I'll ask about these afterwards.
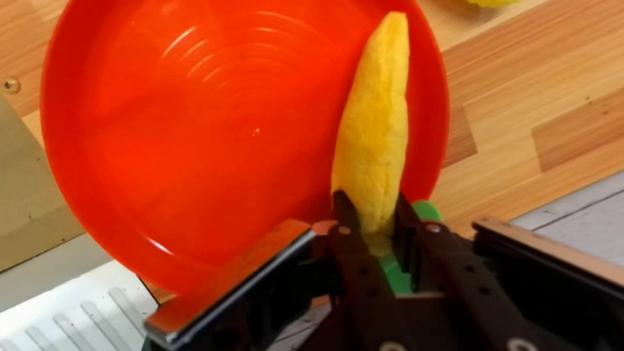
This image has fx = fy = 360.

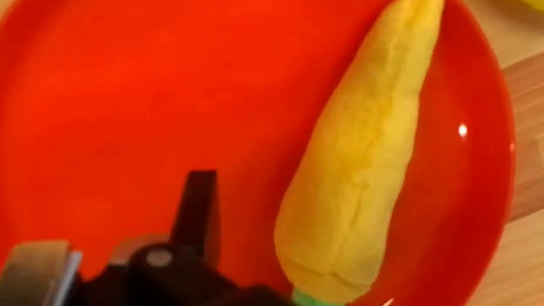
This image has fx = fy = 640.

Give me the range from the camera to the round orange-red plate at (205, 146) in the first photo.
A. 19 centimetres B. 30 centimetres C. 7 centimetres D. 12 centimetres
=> A
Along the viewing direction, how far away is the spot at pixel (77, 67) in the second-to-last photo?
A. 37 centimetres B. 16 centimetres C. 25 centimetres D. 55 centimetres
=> B
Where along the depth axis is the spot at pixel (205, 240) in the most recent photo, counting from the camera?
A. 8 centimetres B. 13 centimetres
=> B
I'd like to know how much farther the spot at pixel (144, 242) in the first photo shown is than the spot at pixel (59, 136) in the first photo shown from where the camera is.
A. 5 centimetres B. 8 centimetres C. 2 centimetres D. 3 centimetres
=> D
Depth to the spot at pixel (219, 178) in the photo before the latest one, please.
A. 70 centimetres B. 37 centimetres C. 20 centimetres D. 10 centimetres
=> C
